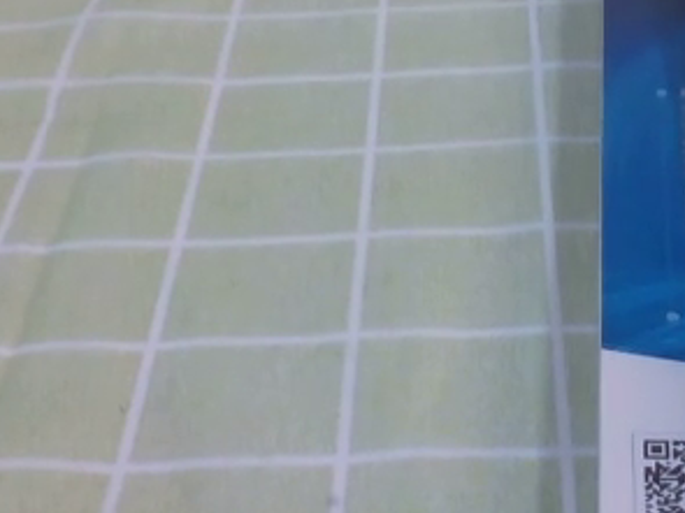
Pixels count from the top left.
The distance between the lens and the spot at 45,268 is 15 in.
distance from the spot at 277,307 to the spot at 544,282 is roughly 3 in
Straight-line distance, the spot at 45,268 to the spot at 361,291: 3 in.
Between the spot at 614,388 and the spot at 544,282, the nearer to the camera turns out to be the spot at 614,388.
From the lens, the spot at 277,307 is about 14 in away.
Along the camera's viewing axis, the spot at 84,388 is 14 in out.
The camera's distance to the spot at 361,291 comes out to 14 in.
